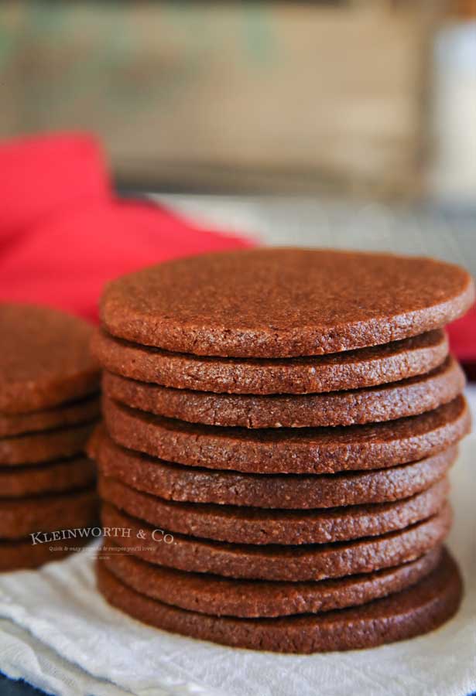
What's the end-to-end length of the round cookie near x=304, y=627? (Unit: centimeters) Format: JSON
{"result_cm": 7.1}
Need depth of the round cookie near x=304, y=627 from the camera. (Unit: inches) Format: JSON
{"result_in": 11.2}
